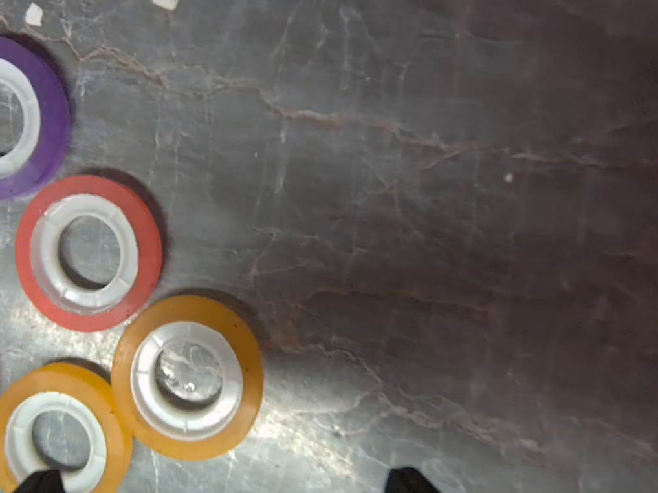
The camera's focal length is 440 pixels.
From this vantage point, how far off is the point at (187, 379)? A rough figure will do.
15 cm.
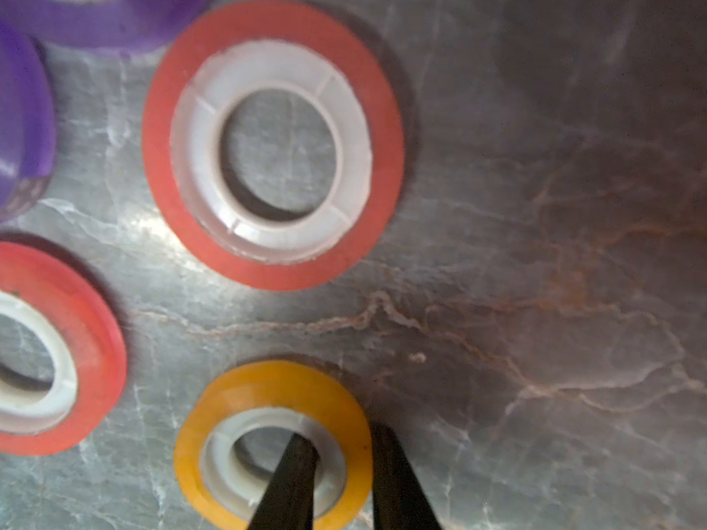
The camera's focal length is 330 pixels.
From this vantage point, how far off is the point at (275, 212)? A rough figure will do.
8 cm.
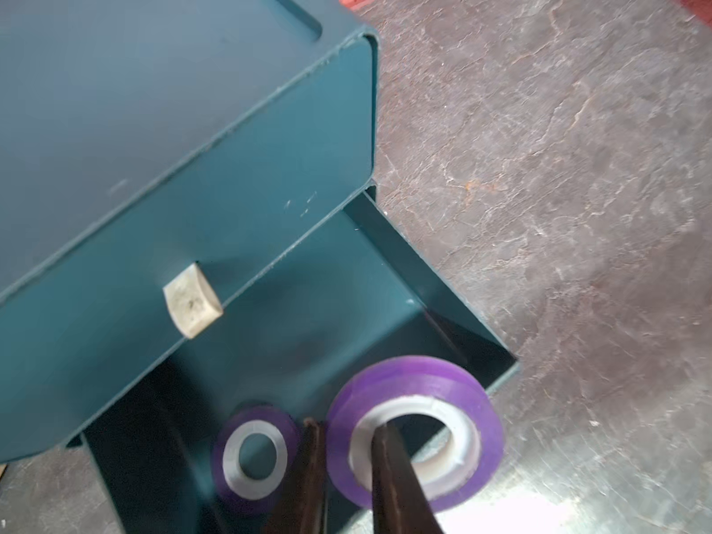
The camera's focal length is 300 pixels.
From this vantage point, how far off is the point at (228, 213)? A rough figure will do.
10 cm.
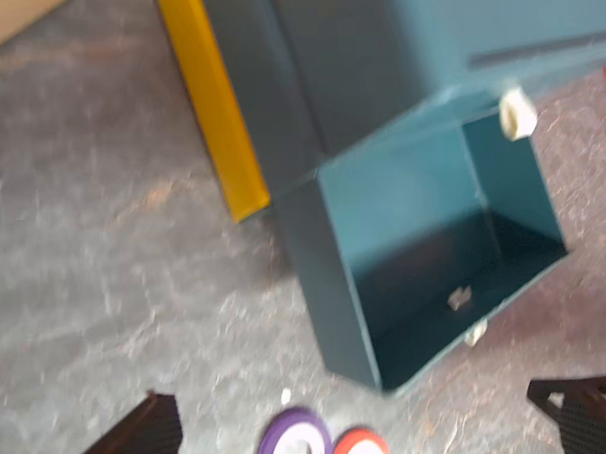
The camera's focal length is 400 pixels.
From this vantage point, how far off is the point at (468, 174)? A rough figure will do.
32 cm.
